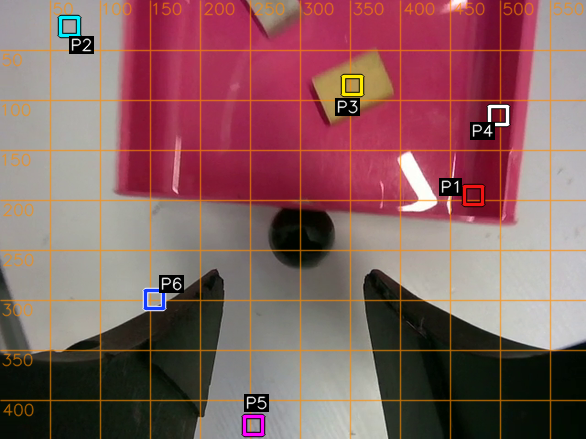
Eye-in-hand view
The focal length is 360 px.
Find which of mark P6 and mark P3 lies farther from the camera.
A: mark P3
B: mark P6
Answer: B: mark P6
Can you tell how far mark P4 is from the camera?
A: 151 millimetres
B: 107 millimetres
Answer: A: 151 millimetres
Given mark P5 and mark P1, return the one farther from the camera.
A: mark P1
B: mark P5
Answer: B: mark P5
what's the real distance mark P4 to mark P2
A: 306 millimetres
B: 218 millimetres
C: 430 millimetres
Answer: A: 306 millimetres
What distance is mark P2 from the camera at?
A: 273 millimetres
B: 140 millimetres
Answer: A: 273 millimetres
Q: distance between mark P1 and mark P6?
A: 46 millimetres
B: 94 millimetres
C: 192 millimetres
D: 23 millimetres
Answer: C: 192 millimetres
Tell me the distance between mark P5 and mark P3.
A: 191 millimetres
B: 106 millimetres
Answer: A: 191 millimetres
